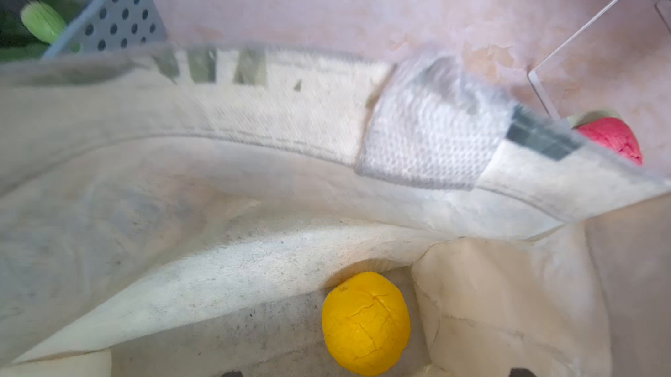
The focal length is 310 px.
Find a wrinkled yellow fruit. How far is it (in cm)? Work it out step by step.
Pixel: (367, 324)
Edge pixels: (326, 345), (406, 305)
Size in pixels = √((406 - 326)² + (345 - 305)²) = 89 px
True size ≈ 6.8 cm
Depth = focal length × true size / size in pixels = 310 × 6.8 / 89 = 23.7 cm
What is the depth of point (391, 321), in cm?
23.2
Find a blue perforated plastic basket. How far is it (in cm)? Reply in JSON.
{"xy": [120, 20], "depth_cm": 22.9}
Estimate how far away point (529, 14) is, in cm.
40.3
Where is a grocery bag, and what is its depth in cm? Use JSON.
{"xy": [163, 193], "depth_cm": 11.1}
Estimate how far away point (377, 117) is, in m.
0.085
